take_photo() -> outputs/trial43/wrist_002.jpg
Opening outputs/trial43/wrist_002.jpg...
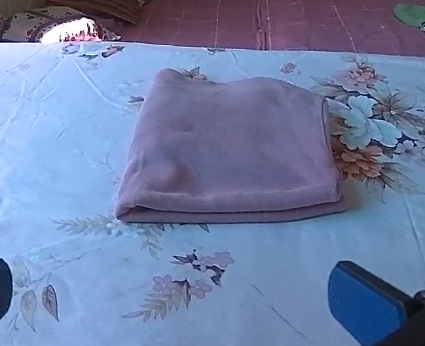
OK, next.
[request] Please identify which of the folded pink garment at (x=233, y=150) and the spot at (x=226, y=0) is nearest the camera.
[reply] The folded pink garment at (x=233, y=150)
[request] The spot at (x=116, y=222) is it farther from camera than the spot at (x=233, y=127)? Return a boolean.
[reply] False
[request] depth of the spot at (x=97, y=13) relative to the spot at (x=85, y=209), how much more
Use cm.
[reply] 137.7 cm
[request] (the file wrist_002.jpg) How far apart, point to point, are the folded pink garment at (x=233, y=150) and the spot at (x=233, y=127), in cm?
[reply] 4.7 cm
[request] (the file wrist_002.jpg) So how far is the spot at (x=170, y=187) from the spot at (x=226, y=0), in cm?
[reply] 188.7 cm
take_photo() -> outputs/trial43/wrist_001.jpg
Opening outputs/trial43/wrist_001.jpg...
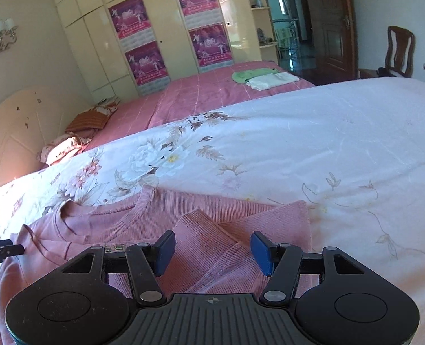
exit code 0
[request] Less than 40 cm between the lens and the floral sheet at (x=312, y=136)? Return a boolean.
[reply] True
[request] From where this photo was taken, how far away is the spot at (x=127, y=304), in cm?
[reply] 4.9 cm
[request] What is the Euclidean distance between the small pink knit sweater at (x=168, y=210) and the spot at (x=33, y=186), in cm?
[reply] 49.2 cm
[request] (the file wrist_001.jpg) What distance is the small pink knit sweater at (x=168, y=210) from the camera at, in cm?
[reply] 24.3 cm
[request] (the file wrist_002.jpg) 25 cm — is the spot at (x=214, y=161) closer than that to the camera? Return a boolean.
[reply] False
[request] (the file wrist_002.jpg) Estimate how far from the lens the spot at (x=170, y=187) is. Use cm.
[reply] 53.2 cm
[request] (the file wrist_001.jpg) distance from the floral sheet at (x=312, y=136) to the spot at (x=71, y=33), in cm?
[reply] 278.4 cm
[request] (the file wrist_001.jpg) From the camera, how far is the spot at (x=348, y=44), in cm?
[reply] 190.1 cm
